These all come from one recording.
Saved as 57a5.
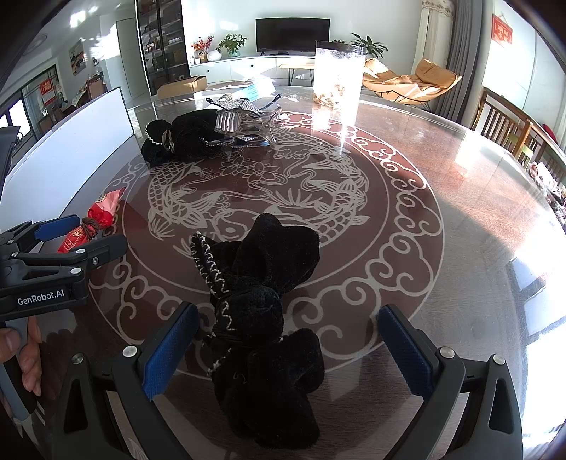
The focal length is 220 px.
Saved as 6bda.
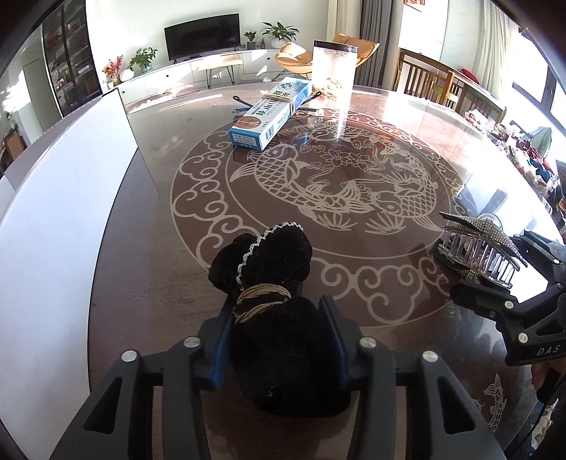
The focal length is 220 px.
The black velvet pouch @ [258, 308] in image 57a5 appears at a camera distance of 8.0 centimeters.
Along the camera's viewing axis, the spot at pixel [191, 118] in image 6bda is 29.2 centimeters out.
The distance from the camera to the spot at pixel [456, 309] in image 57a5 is 11.5 centimeters.
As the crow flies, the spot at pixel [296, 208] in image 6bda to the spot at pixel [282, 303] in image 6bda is 10.0 centimeters.
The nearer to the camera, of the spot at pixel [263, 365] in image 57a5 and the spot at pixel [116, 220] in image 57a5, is the spot at pixel [263, 365] in image 57a5.
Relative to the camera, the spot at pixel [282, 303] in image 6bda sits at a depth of 9.2 centimeters.
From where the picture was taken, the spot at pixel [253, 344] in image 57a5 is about 7.6 centimeters away.
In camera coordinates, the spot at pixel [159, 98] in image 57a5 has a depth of 214.2 centimeters.
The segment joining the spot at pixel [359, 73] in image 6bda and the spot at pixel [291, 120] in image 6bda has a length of 256.8 centimeters.
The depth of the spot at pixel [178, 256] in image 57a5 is 14.2 centimeters.
